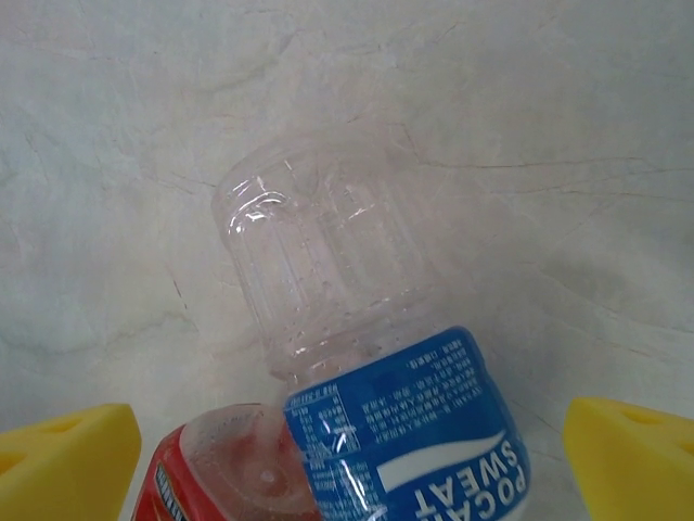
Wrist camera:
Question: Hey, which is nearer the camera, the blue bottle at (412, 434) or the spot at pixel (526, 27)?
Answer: the blue bottle at (412, 434)

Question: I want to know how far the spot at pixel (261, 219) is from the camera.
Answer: around 8.0 inches

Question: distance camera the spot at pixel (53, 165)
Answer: around 11.3 inches

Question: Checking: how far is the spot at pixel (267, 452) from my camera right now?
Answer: around 6.1 inches

